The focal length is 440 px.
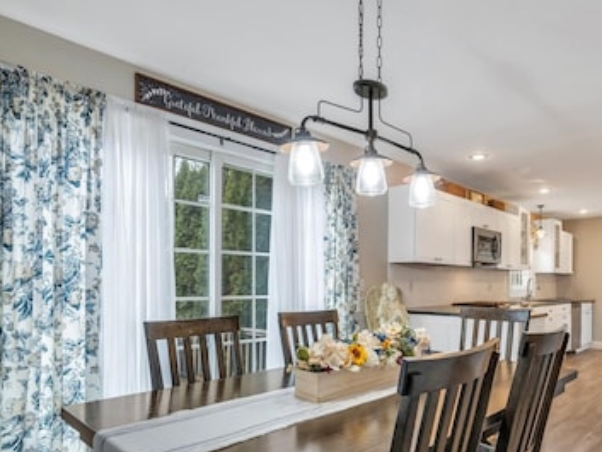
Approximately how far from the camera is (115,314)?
2.55 meters

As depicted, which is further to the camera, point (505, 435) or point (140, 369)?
point (140, 369)

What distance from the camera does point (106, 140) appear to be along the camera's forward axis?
2650 mm

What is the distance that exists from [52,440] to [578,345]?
7.73 meters

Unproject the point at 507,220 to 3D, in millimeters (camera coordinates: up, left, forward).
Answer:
(50, -2806, 5742)

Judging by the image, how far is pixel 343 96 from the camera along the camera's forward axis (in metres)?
3.15

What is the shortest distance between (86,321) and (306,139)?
1522 mm

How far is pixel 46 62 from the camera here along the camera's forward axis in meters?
2.54

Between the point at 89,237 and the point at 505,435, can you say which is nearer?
the point at 505,435

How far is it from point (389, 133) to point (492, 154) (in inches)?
45.9

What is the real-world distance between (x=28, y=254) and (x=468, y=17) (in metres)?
2.40

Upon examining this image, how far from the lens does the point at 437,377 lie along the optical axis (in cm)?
99

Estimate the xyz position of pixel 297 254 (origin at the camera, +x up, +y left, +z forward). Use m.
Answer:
(-0.25, 0.01, 3.49)

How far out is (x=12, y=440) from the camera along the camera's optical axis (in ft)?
6.88

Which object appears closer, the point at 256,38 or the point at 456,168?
the point at 256,38

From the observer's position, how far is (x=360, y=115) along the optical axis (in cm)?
347

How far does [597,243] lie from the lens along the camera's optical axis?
7.65 meters

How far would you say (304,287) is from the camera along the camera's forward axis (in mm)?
3500

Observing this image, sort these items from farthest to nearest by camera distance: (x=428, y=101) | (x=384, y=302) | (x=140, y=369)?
(x=384, y=302)
(x=428, y=101)
(x=140, y=369)

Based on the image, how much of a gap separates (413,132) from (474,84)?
0.93 meters

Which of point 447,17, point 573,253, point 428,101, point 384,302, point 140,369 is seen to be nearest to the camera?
point 447,17

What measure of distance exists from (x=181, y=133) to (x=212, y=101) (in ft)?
1.06

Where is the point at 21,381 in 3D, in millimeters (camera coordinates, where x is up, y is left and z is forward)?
(-750, 1312, 2140)
